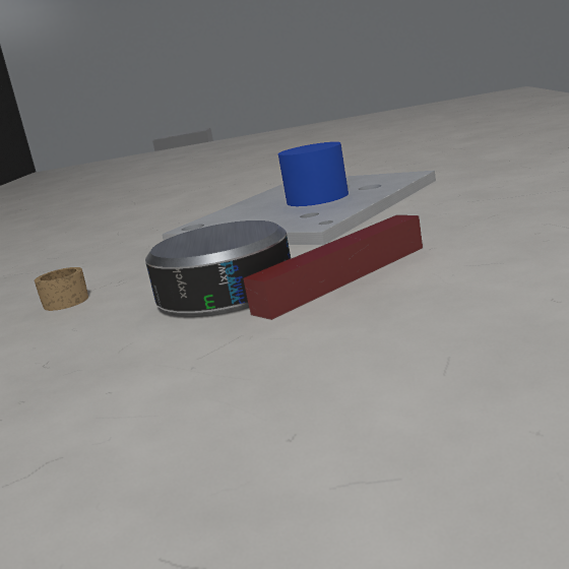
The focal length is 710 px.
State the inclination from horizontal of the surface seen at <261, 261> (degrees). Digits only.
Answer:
90
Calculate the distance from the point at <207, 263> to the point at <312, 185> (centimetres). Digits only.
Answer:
22.6
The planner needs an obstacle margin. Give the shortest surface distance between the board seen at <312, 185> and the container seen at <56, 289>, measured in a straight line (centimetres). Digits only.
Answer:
11.4
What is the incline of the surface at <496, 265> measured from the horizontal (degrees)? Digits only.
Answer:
0
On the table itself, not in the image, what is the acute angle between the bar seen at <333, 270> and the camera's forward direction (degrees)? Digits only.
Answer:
51
